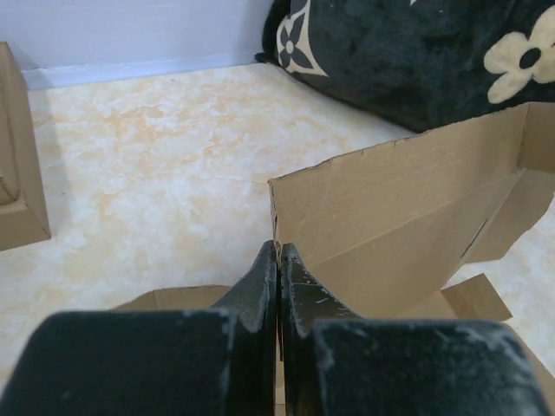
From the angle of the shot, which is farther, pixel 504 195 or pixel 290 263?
pixel 504 195

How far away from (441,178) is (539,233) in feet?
1.346

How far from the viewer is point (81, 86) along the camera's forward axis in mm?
486

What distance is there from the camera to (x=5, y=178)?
293mm

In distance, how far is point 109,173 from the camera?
415mm

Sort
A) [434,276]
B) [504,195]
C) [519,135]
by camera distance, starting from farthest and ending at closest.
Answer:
[434,276] → [504,195] → [519,135]

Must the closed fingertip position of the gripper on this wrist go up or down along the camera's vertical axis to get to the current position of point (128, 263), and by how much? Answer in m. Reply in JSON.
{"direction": "down", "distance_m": 0.040}

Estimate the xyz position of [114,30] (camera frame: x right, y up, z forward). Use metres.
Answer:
(-0.242, 0.258, 0.486)

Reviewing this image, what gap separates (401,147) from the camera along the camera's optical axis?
208 mm

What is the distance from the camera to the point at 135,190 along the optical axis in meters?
0.411

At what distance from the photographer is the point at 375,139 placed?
0.563 meters

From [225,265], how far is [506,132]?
29.6 centimetres

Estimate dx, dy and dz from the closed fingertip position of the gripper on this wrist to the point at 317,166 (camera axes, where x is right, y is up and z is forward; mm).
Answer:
(18, 41, 29)

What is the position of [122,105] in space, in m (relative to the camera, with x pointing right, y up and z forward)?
(-0.229, 0.148, 0.483)

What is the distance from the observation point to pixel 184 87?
20.91 inches

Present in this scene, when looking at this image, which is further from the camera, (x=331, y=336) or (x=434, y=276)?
(x=434, y=276)

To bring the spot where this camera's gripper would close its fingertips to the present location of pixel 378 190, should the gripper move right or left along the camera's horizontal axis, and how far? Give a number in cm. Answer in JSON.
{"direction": "right", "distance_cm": 5.8}

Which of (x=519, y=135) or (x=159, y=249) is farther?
(x=159, y=249)

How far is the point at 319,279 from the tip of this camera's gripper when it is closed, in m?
0.070

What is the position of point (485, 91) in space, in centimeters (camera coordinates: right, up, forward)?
(28.0, 16.2, 46.2)

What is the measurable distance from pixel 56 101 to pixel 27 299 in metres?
0.281

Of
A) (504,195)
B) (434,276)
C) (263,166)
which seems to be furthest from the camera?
(263,166)

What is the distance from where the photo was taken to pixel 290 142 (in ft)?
1.686

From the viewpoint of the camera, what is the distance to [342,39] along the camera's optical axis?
0.472 m

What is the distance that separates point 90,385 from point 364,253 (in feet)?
0.705

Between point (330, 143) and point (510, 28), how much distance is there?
0.878ft

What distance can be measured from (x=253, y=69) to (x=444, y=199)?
45.0 centimetres
